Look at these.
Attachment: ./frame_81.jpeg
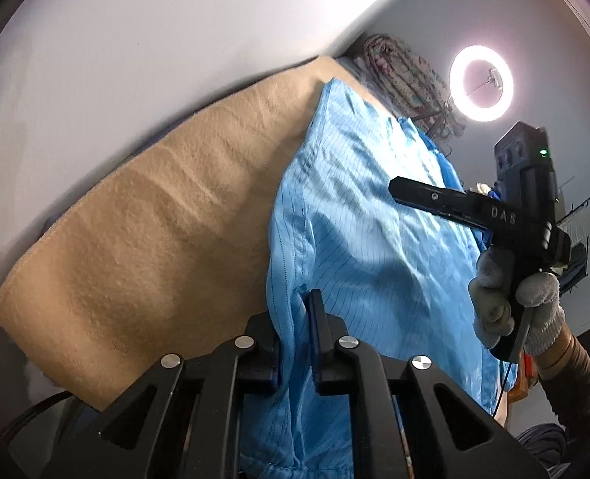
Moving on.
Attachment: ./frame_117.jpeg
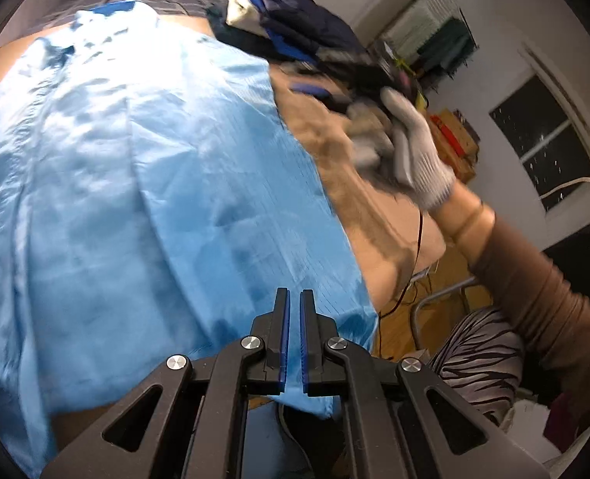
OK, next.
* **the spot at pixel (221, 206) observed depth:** 8.7 in
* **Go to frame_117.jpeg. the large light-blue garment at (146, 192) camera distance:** 7.3 in
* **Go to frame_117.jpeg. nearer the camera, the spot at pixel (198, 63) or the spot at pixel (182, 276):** the spot at pixel (182, 276)
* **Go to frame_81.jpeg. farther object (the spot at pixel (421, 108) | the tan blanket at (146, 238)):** the spot at pixel (421, 108)
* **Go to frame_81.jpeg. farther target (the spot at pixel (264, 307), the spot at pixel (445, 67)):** the spot at pixel (445, 67)
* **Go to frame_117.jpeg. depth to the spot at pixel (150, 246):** 6.9 in
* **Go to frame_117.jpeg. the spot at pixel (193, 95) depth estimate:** 10.8 in
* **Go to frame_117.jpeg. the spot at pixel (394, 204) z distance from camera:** 16.5 in
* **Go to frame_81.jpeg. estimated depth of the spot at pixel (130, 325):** 2.9 in
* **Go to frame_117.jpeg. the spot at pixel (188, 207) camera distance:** 8.1 in
